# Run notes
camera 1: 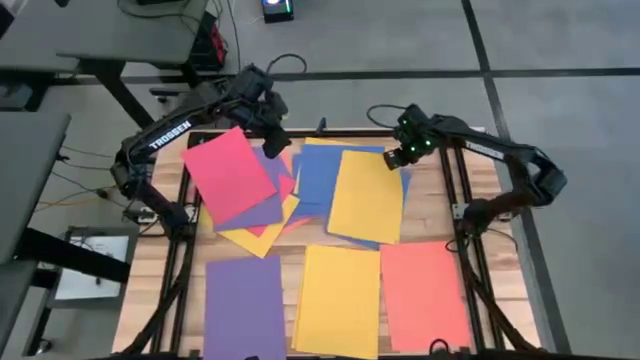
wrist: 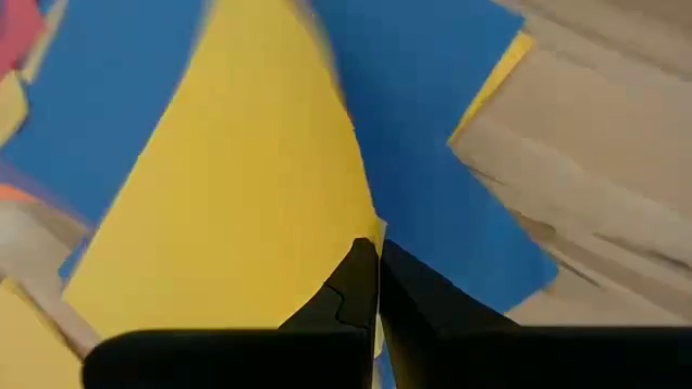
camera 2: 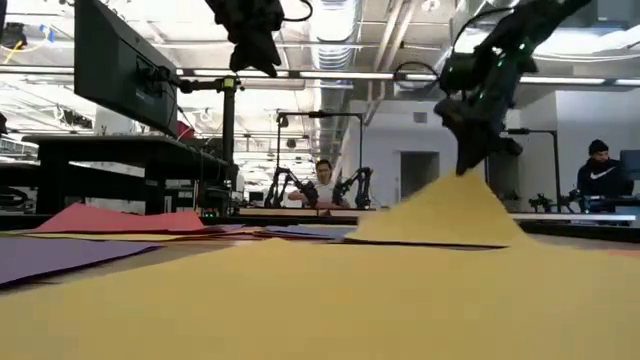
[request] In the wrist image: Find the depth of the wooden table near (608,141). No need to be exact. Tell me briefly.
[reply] Maybe 178mm.
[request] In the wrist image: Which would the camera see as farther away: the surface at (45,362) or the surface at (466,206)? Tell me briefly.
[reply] The surface at (45,362) is further.
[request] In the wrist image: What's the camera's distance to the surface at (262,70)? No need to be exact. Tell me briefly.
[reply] 229mm from the camera.
